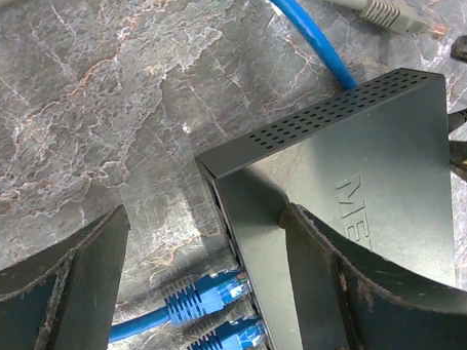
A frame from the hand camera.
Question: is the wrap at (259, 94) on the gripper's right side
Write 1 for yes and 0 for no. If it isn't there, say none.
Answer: none

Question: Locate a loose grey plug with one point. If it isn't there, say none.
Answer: (393, 11)

